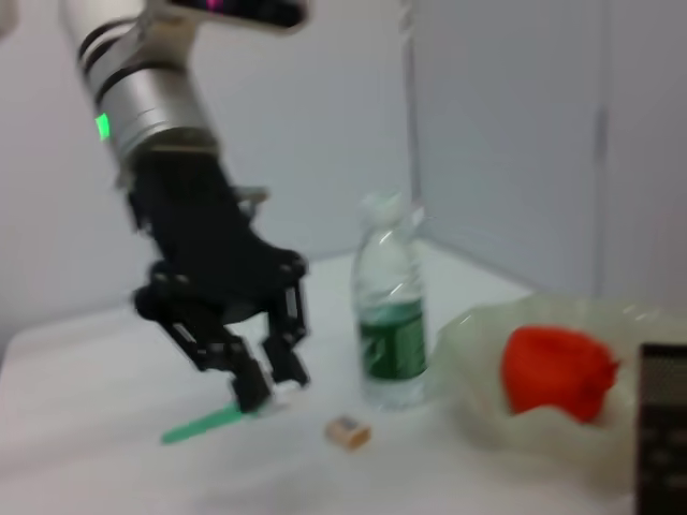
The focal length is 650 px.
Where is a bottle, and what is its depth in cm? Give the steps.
Position in the image: (388, 281)
Edges: (383, 197), (393, 409)
Size in pixels = √((393 − 383)² + (409 − 197)²) = 212 px
Actual size ≈ 18.3 cm
Distance from the camera = focal length × actual size ÷ size in pixels = 650 × 18.3 ÷ 212 = 56.1 cm
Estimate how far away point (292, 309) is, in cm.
38.6
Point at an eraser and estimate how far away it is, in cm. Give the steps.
Position in the image: (349, 433)
Edges: (327, 424), (368, 442)
Size in pixels = √((368 − 327)² + (442 − 424)²) = 45 px
Actual size ≈ 3.6 cm
Distance from the camera = focal length × actual size ÷ size in pixels = 650 × 3.6 ÷ 45 = 52.0 cm
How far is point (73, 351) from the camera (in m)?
0.775
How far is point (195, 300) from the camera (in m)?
0.354
